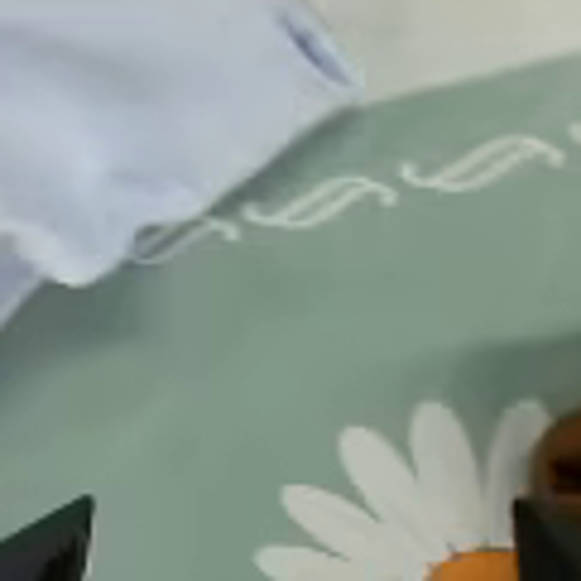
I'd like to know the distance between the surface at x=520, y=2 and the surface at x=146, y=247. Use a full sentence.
The vector from the surface at x=520, y=2 to the surface at x=146, y=247 has a length of 11 centimeters.

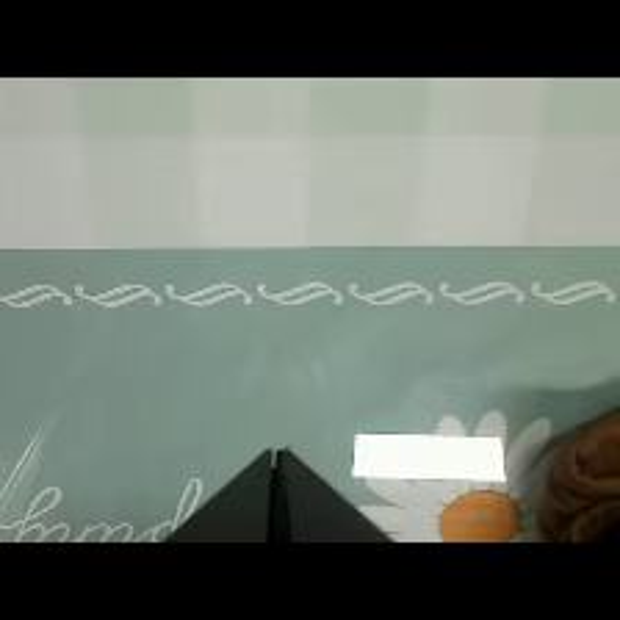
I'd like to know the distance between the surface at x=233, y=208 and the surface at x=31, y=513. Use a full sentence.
The vector from the surface at x=233, y=208 to the surface at x=31, y=513 has a length of 19 centimeters.

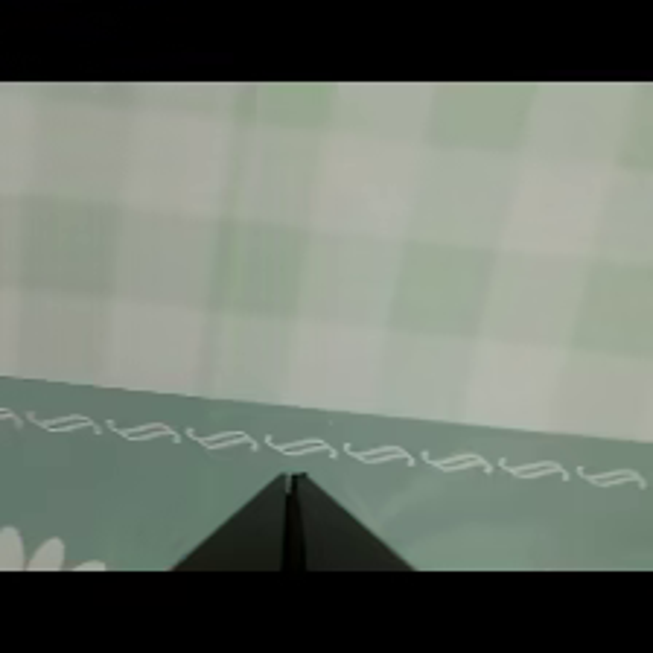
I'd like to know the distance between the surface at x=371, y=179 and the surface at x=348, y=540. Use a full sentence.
The vector from the surface at x=371, y=179 to the surface at x=348, y=540 has a length of 19 centimeters.

